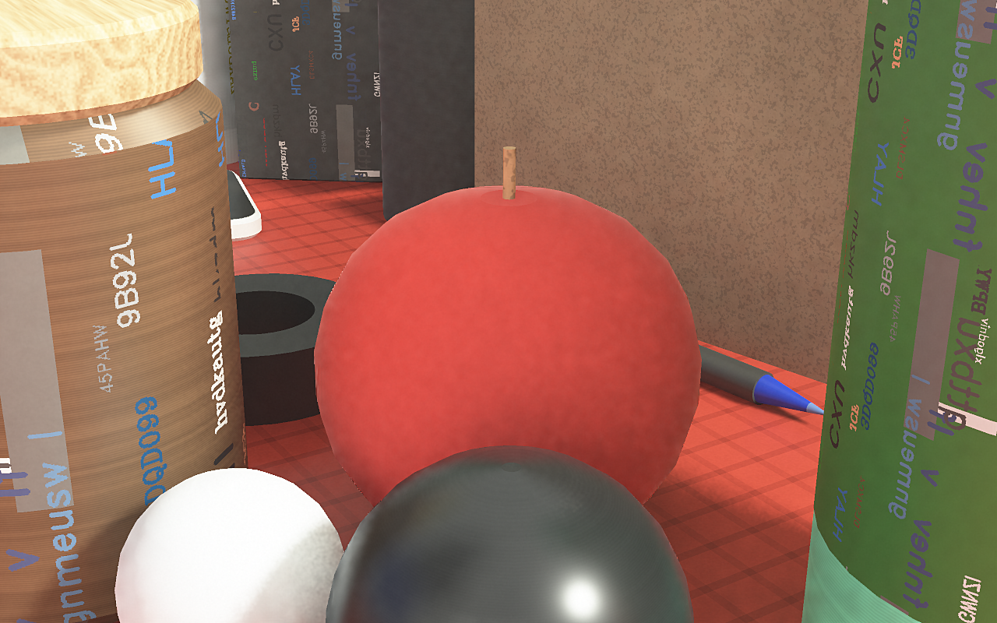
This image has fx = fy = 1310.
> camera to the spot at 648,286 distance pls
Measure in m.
around 0.251 m
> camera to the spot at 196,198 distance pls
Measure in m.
around 0.236 m
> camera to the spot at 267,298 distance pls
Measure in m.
around 0.368 m
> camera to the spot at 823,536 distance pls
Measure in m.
around 0.206 m
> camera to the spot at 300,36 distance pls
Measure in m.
around 0.518 m
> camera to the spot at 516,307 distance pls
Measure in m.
around 0.237 m
